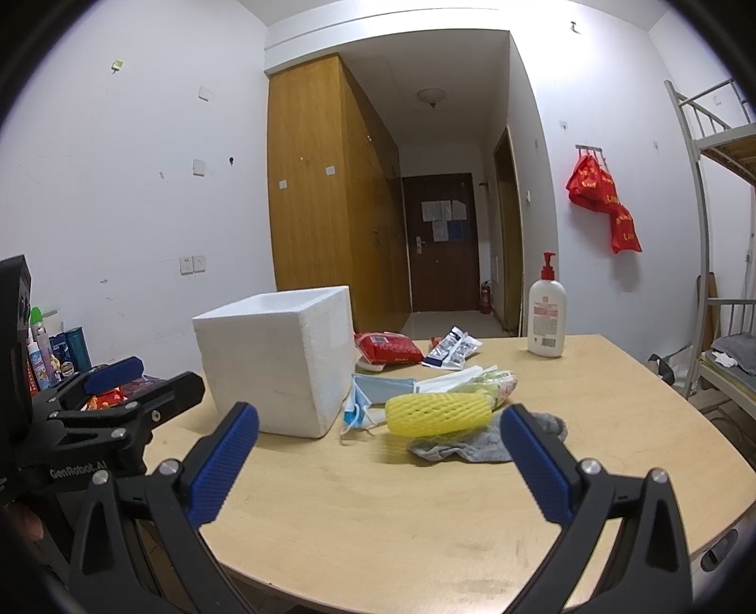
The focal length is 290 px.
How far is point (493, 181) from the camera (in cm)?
302.2
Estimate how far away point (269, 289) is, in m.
1.910
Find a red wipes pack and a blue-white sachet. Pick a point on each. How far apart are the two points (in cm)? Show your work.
Red wipes pack: pixel (388, 349), depth ≈ 51.4 cm
Blue-white sachet: pixel (451, 352), depth ≈ 53.8 cm
Gap across the image ≈ 12.1 cm
Depth gap = 53.8 - 51.4 = 2.4 cm
Straight-line distance = √(gap across the image² + depth gap²) = √(12.1² + 2.4²) = 12.3 cm
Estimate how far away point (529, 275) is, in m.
2.054
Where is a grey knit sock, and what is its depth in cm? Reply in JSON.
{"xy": [477, 444], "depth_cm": 27.6}
